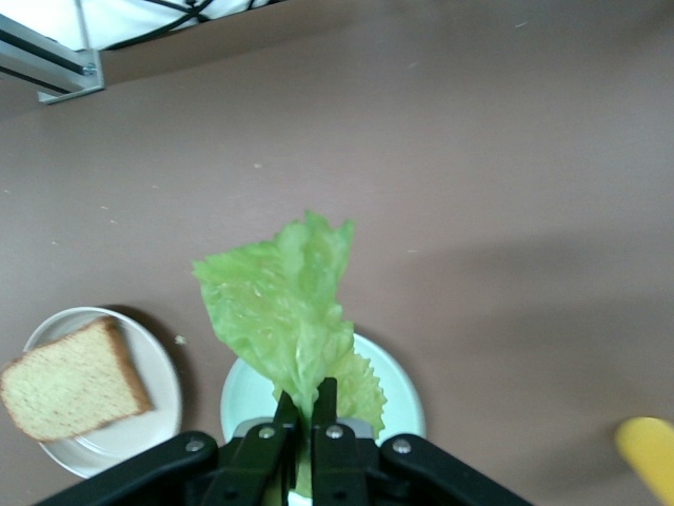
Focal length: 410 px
Q: What is the depth value of point column 445, row 132? (in m) Leave out the unit.
A: 0.376
Q: Looking at this photo, is point column 256, row 350 or point column 477, row 478 farther from where the picture was taken?
A: point column 256, row 350
Q: Camera-to-point column 574, row 171 range? (in m) Leave out the unit.
A: 0.358
Q: What's the distance from my viewpoint to point column 498, row 420? (in m) Leave out the unit.
A: 0.390
Q: how far is point column 477, row 478 from point column 574, row 171 in real life
(in m) Leave out the unit.
A: 0.339
Q: Depth reading at point column 291, row 101? (in m) Leave out the unit.
A: 0.401
